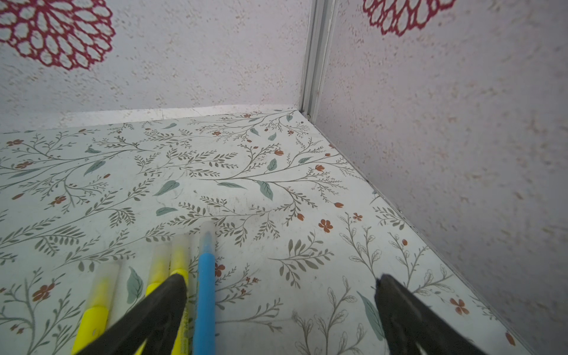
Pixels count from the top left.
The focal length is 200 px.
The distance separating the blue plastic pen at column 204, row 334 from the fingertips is 9.6 centimetres.
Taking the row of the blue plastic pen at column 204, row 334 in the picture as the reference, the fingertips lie above it.
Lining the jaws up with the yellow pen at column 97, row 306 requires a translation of 14.3 centimetres to the left and 6.6 centimetres down.
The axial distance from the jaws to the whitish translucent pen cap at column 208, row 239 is 8.8 centimetres.
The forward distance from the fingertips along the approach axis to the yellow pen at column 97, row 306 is 3.1 centimetres.
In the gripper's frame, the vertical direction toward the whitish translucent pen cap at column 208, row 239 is down.
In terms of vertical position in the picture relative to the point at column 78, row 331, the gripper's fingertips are further up.
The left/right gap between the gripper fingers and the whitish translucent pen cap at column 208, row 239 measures 7.6 centimetres to the left.
